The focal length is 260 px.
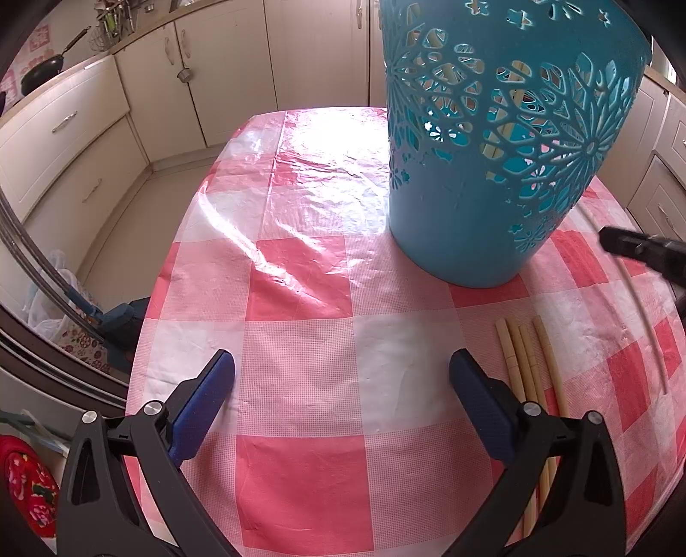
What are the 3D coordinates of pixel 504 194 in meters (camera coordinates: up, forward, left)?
(0.032, 0.083, -0.062)

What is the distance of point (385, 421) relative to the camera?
9.9 cm

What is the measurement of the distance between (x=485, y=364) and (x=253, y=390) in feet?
0.364

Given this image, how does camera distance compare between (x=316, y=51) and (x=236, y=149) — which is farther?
(x=316, y=51)

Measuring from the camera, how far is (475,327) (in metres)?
0.124

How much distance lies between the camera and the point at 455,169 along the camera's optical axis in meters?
0.088

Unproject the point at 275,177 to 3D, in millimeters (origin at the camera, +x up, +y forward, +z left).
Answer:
(82, 199, 54)

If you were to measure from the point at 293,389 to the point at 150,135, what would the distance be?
140.0 centimetres

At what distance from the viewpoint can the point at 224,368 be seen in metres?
0.102

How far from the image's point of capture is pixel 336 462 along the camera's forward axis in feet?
0.291

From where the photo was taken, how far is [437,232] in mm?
120

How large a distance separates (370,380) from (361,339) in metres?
0.020

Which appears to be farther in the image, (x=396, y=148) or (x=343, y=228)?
(x=343, y=228)

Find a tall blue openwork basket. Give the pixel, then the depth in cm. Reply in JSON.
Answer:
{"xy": [493, 150], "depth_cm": 7.1}

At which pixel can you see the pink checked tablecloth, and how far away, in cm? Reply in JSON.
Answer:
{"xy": [300, 300], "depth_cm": 13.5}

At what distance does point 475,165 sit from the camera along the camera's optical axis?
8.0 cm

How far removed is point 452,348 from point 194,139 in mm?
1319

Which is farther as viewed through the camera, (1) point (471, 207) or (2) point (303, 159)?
(2) point (303, 159)

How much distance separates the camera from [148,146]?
0.935m
